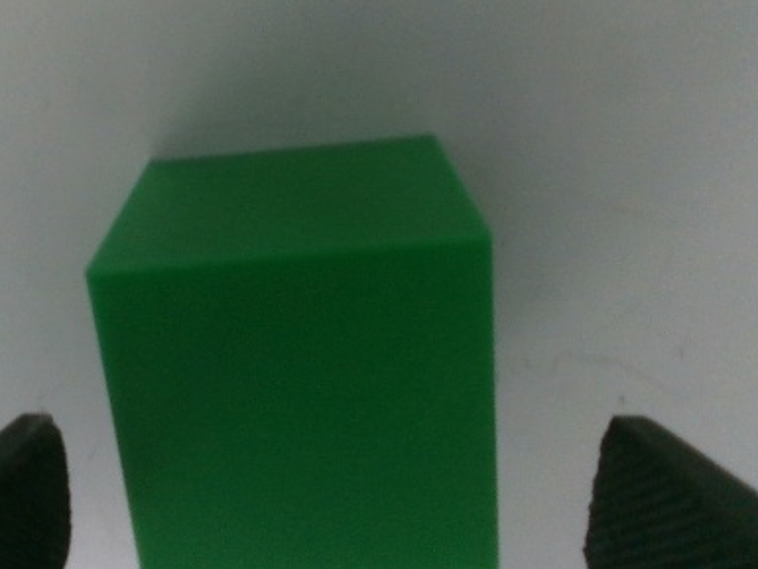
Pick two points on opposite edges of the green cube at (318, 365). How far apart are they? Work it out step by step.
True size: about 4.7 cm
Endpoints: (109, 385), (491, 350)
Size in pixels = sqrt((491 - 109)^2 + (385 - 350)^2) = 384 px
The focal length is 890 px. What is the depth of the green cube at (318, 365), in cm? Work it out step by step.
Distance = focal length * true size / size in pixels = 890 * 4.7 / 384 = 10.9 cm
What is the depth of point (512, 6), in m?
0.142
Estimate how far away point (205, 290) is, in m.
0.105
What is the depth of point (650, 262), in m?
0.155
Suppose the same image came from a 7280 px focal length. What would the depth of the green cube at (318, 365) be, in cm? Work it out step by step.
Distance = focal length * true size / size in pixels = 7280 * 4.7 / 384 = 89.1 cm
